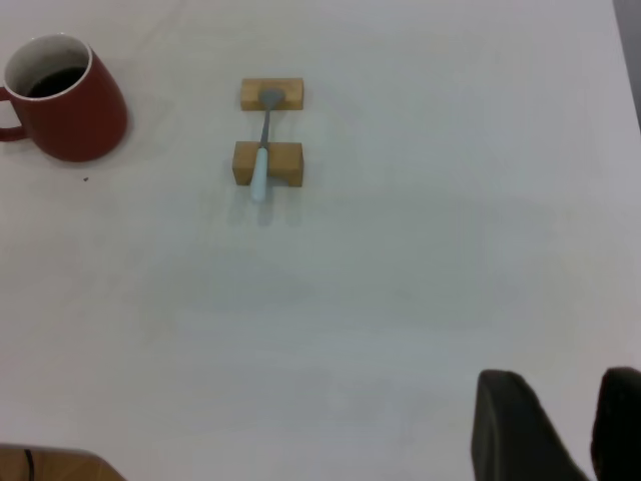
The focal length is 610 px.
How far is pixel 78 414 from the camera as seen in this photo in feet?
1.536

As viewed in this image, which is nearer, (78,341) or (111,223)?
(78,341)

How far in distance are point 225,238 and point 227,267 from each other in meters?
0.028

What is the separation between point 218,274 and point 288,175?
0.106 metres

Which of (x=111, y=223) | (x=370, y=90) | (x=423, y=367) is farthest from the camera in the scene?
(x=370, y=90)

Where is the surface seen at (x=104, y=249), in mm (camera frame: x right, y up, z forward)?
(-184, -3, 536)

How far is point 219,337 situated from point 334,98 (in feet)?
0.868

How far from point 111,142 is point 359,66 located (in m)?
0.256

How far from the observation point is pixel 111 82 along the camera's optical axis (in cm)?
56.6

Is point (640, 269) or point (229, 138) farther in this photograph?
point (229, 138)

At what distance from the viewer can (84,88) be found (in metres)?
0.525

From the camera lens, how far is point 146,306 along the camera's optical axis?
0.508 meters

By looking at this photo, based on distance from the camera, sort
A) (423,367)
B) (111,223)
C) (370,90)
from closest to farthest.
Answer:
(423,367)
(111,223)
(370,90)

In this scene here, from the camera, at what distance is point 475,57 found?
620 millimetres

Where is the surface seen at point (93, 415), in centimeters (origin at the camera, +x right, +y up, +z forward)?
(-16.9, -12.9, 46.8)

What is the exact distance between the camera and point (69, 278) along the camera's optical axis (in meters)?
0.525

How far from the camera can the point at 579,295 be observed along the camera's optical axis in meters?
0.493

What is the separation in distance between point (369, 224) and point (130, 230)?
0.212 m

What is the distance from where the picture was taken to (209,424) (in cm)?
45.9

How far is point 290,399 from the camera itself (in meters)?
0.465

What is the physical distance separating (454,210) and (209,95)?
270 mm

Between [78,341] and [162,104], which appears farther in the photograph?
[162,104]

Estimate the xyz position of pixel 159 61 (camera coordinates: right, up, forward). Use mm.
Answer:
(-162, 193, 640)
